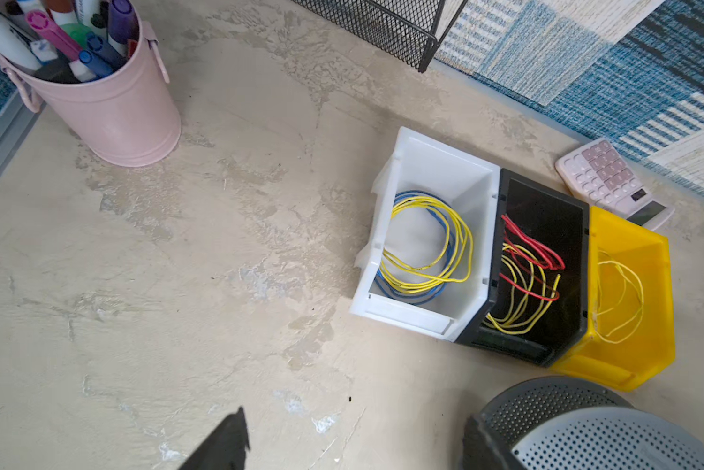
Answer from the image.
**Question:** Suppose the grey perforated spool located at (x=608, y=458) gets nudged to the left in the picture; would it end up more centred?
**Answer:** yes

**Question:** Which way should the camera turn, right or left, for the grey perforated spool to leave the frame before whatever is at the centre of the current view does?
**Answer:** left

